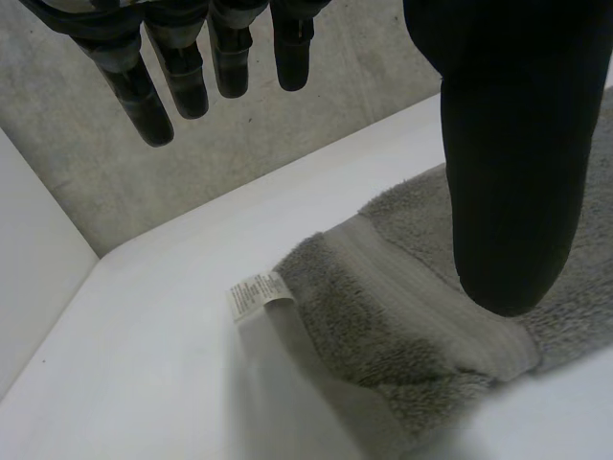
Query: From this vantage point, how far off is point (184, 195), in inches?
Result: 27.1in
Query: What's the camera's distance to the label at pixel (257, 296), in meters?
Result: 0.325m
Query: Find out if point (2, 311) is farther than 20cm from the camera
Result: yes
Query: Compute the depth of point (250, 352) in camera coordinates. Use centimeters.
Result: 26.7cm
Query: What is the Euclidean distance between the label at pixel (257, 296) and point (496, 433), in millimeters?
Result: 210mm
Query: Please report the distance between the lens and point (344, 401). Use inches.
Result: 7.9in
